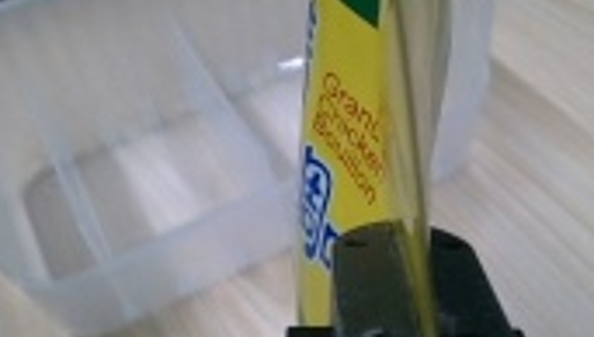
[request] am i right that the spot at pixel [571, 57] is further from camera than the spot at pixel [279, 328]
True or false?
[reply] true
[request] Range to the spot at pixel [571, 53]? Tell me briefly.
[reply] Close to 17.0 in.
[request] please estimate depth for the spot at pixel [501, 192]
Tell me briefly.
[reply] 14.2 in, roughly.
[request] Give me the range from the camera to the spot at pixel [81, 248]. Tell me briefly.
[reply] It's roughly 14.7 in from the lens.
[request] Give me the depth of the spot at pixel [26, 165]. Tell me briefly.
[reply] Maybe 16.0 in.
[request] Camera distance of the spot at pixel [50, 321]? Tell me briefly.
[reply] Depth: 13.4 in.
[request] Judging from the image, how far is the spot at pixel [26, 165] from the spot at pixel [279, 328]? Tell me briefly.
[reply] 6.9 in or so.
